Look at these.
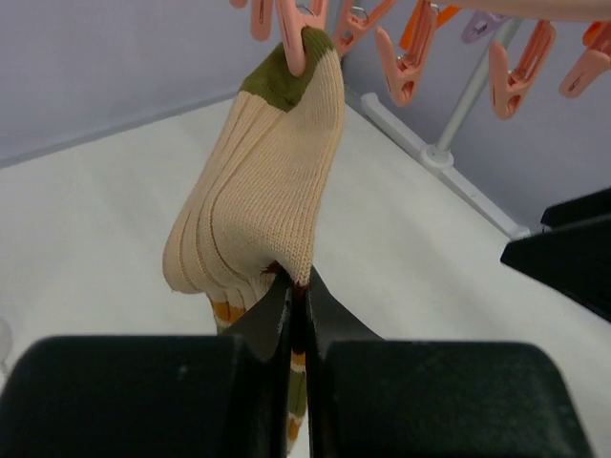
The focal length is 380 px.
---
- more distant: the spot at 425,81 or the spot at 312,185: the spot at 425,81
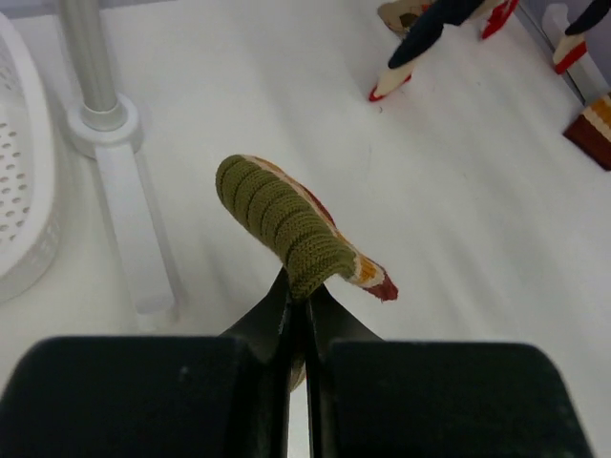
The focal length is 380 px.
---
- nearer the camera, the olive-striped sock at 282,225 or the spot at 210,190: the olive-striped sock at 282,225
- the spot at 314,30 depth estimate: 444 millimeters
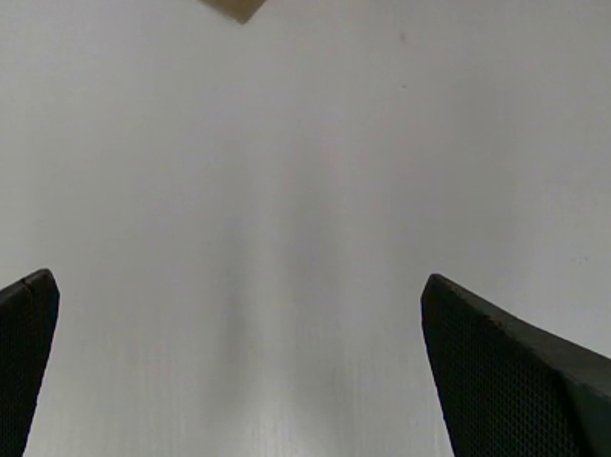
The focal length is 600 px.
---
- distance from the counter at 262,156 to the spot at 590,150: 164 millimeters
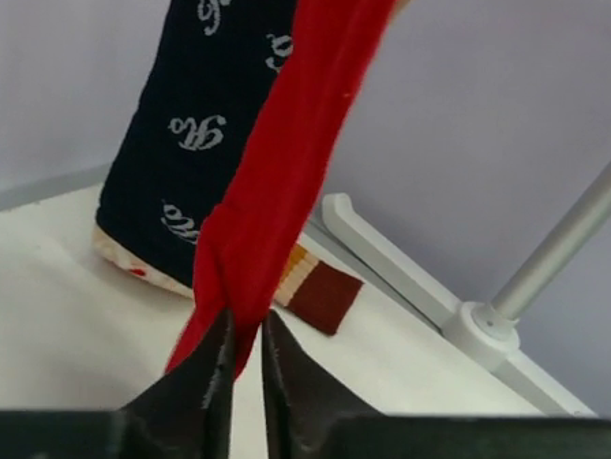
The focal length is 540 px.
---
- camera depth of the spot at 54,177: 391 millimeters
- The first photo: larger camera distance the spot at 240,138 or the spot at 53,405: the spot at 240,138
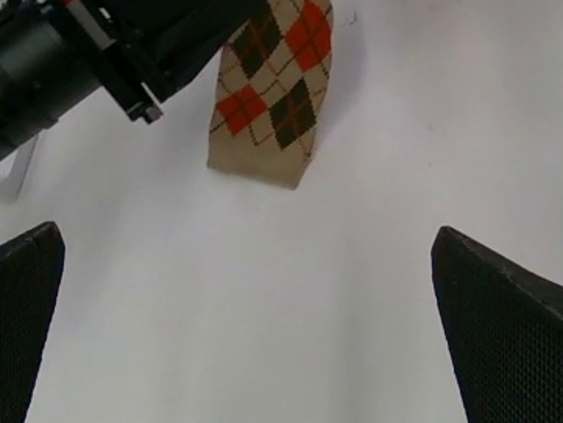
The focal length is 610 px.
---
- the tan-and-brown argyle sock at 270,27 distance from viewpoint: 361 millimeters
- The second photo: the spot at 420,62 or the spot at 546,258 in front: the spot at 546,258
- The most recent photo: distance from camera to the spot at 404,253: 389 millimeters
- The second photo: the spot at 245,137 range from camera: 370 millimeters
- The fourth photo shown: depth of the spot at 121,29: 376 millimeters
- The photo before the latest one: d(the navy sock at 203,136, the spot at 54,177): 212 millimeters
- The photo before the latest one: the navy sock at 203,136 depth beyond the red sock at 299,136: 117 millimeters
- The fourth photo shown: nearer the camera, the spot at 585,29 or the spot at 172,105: the spot at 172,105
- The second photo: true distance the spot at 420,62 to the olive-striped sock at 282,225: 429 millimeters
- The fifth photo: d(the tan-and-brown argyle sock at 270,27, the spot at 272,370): 208 millimeters
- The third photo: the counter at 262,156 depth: 322 millimeters
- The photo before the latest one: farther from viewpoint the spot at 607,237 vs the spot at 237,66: the spot at 607,237
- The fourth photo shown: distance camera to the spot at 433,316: 459 millimeters
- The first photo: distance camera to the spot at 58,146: 531 millimeters
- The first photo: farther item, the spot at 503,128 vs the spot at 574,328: the spot at 503,128
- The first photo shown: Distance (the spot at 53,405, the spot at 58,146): 616 millimeters
